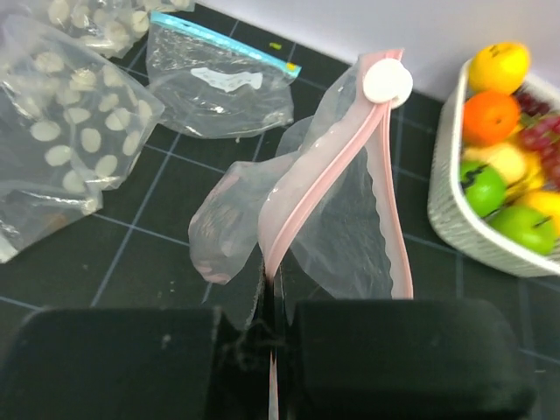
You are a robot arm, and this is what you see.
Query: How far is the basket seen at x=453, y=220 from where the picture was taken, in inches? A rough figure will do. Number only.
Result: 17
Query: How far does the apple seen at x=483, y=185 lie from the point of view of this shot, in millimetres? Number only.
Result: 440
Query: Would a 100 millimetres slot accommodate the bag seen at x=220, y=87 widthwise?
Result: no
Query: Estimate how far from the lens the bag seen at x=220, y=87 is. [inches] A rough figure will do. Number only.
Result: 19
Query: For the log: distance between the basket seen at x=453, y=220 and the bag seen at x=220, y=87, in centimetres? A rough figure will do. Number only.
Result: 36
